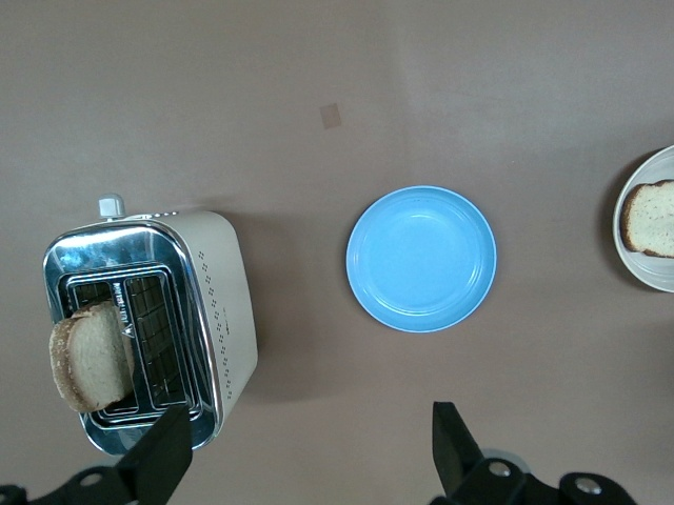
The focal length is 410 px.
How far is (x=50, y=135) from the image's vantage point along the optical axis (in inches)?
21.70

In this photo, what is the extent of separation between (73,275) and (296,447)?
1.330 feet

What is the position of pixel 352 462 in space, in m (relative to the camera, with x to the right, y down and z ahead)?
(0.018, 0.316, 0.623)

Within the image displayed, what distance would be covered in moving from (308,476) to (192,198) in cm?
45.4

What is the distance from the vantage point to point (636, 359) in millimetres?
583

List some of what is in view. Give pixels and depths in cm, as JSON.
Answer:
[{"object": "toaster", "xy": [217, 306], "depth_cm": 44.2}]

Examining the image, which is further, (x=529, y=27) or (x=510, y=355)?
(x=510, y=355)

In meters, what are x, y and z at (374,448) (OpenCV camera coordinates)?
(0.052, 0.292, 0.618)

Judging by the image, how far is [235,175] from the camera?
0.55 metres

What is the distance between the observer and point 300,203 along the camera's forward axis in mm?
558

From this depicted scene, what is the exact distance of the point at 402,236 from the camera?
553mm

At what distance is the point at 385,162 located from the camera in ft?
1.79

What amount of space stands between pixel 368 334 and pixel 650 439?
1.481ft

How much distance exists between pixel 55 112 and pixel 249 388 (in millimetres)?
469

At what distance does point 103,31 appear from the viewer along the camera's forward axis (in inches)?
20.75

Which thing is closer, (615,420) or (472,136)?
(472,136)

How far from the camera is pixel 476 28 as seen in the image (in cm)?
51.5
